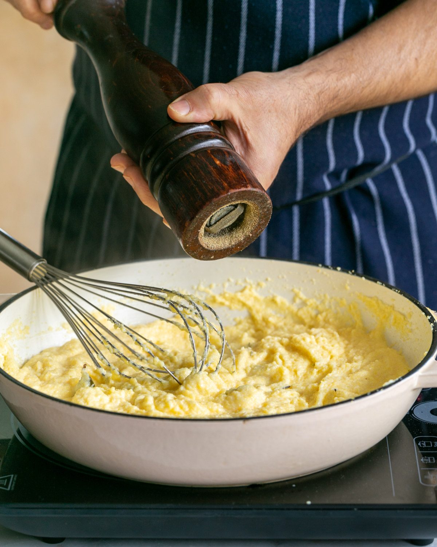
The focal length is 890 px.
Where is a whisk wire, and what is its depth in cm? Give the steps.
Location: (134, 293)
Opposite edges: (30, 278), (232, 352)
Span in the image = √((232 - 30)² + (352 - 278)²) = 215 px
Real span ≈ 14.0 cm
Depth = focal length · real span / span in the image = 890 · 14.0 / 215 = 58.0 cm
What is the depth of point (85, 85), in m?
0.755
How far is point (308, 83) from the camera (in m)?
0.623
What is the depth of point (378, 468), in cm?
49.8
